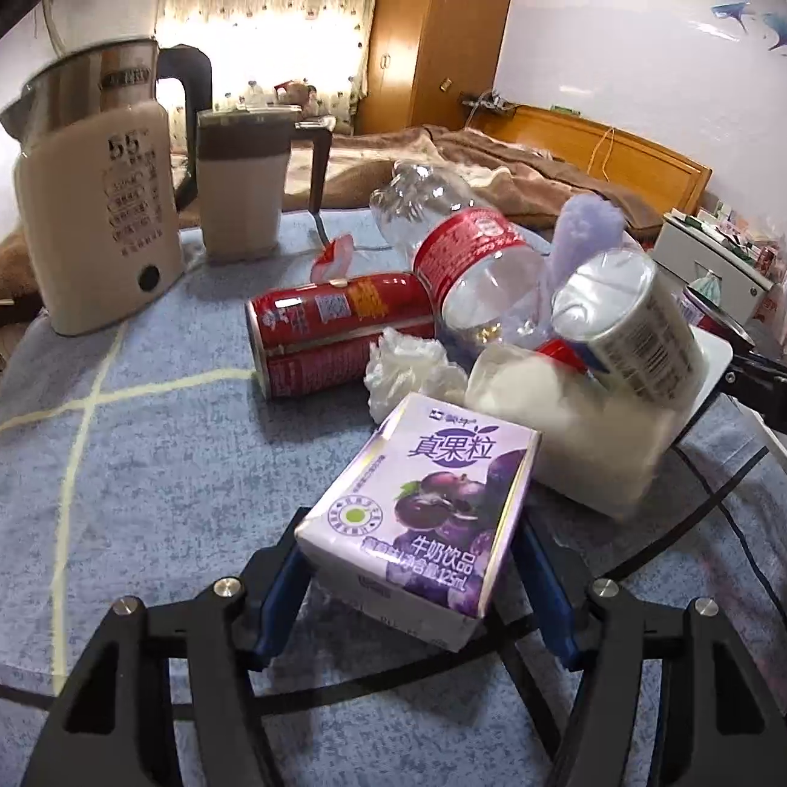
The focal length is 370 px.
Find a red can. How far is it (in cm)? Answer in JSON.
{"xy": [310, 334], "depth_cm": 15.2}
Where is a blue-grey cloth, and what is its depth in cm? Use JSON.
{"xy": [192, 474], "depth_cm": 13.7}
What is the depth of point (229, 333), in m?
0.204
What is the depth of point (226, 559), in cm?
11.6
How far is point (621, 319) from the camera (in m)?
0.101
